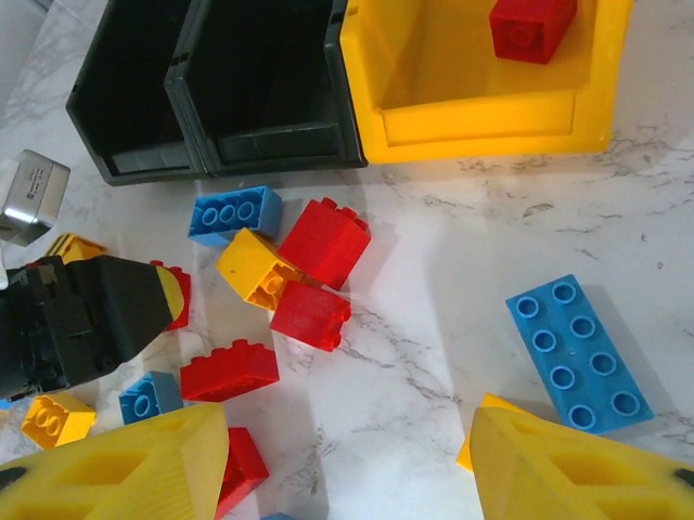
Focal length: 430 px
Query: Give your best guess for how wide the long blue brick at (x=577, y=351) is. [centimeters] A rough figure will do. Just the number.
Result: 3
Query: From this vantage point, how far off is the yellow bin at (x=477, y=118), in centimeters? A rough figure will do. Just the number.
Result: 21
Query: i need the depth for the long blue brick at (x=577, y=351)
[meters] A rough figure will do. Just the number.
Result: 0.18
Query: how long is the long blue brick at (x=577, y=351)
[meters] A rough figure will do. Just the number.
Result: 0.06
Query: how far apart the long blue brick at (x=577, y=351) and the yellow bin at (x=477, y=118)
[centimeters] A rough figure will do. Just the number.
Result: 12
